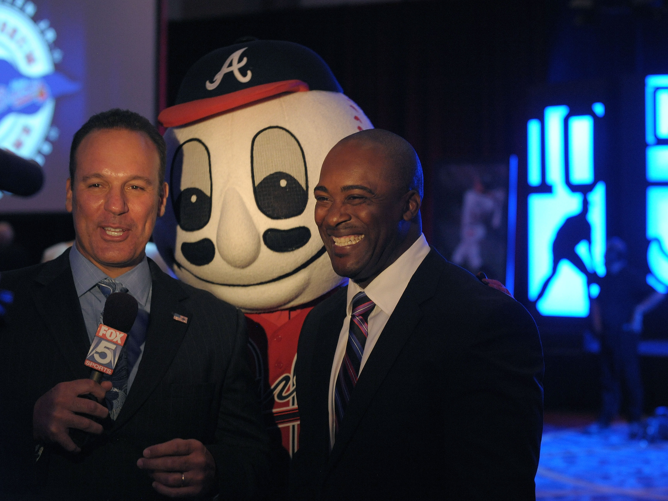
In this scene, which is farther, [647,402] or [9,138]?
[647,402]

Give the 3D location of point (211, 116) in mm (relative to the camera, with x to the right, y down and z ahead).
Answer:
(-441, -482, 2273)

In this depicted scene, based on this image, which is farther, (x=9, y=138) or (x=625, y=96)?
(x=625, y=96)

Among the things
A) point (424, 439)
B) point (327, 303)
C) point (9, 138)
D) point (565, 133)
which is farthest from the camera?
point (565, 133)

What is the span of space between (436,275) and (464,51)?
7.46 metres

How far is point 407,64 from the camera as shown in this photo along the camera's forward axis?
8.69 metres

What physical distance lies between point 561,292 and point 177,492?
564 cm

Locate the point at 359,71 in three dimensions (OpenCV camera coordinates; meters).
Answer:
(0.36, -2.51, 8.87)

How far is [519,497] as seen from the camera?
4.47ft

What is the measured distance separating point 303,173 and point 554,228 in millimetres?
4848

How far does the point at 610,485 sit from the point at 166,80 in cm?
700

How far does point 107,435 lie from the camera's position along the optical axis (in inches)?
60.3

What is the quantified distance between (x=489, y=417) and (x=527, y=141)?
568cm

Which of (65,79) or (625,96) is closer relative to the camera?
(65,79)

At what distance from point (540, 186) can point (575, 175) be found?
367 mm

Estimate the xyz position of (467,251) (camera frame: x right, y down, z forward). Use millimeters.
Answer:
(1592, 8, 7507)

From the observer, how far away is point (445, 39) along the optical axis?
8465mm

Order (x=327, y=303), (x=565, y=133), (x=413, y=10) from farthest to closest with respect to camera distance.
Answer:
(x=413, y=10)
(x=565, y=133)
(x=327, y=303)

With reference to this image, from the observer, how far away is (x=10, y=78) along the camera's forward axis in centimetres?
523

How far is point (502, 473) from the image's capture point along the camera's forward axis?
137cm

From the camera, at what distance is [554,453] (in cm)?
546

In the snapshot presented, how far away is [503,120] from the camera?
8.44 m

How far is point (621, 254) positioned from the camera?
604 centimetres
